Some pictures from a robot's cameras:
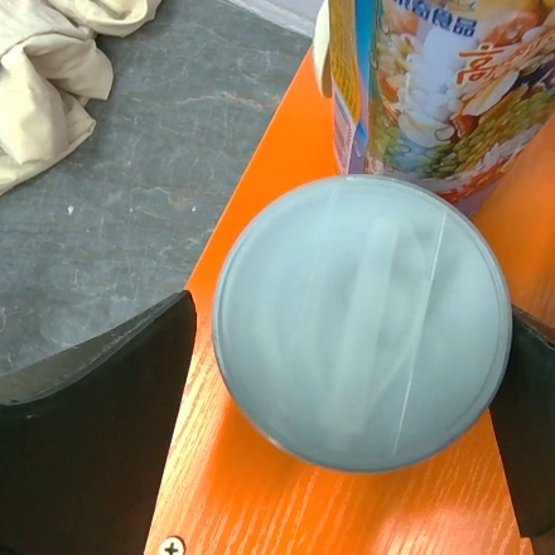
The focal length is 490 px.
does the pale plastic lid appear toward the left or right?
right
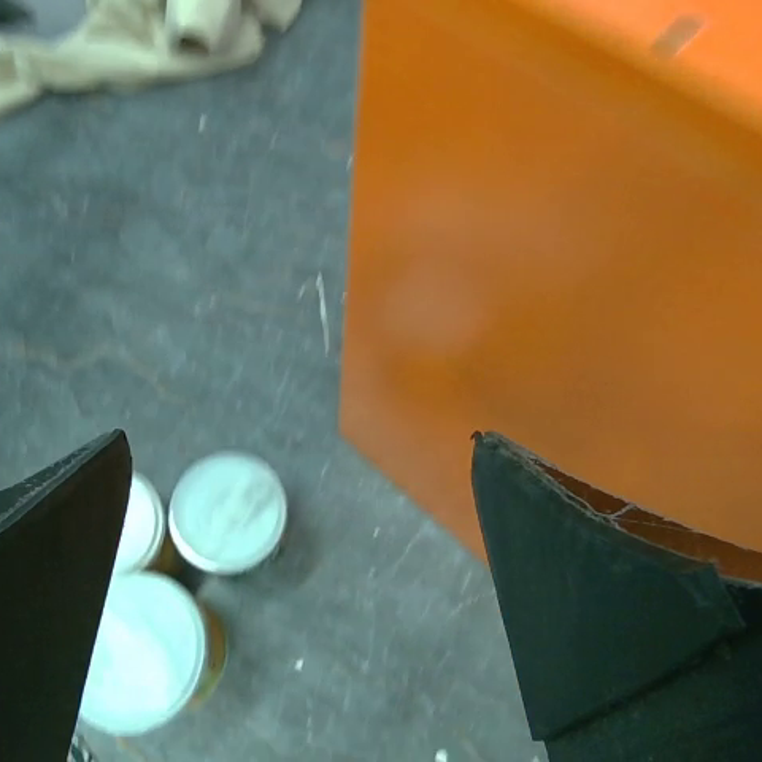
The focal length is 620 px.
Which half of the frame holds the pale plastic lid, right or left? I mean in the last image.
left
